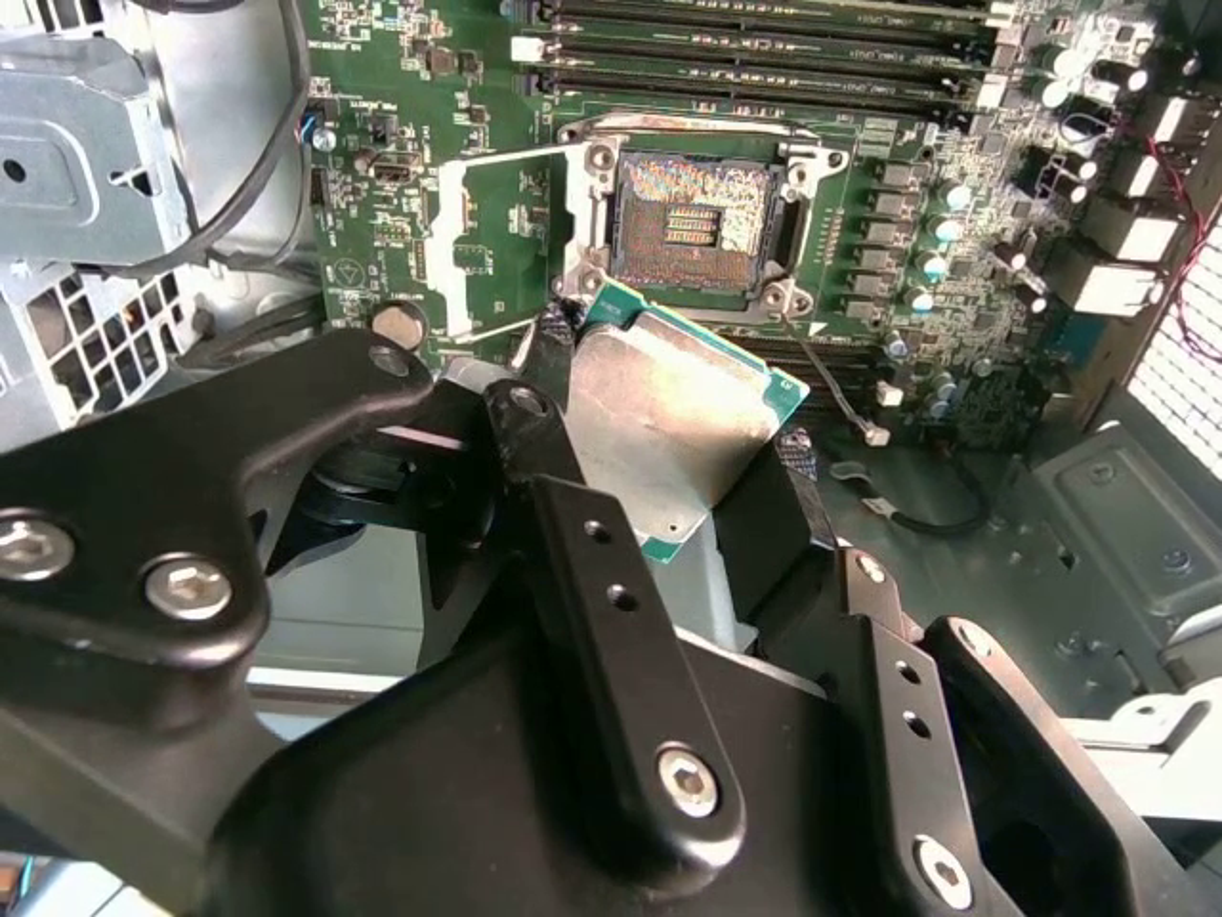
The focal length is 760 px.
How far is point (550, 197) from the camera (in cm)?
27.8
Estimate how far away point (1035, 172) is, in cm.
26.6
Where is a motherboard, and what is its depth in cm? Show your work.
Position in the image: (905, 190)
Opposite edges: (316, 224), (1180, 224)
Size in pixels = 1180 - 316 = 864 px
True size ≈ 30.5 cm
Depth = focal length × true size / size in pixels = 760 × 30.5 / 864 = 26.8 cm
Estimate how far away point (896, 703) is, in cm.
8.8
